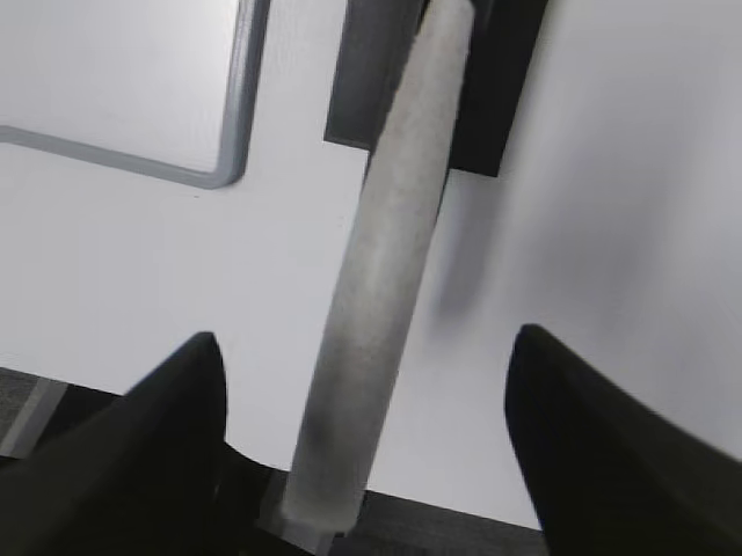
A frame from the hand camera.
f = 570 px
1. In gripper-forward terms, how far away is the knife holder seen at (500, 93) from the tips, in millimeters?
140 millimeters
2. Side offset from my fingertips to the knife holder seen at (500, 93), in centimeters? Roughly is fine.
right: 6 centimeters
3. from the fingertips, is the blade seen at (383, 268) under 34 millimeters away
yes
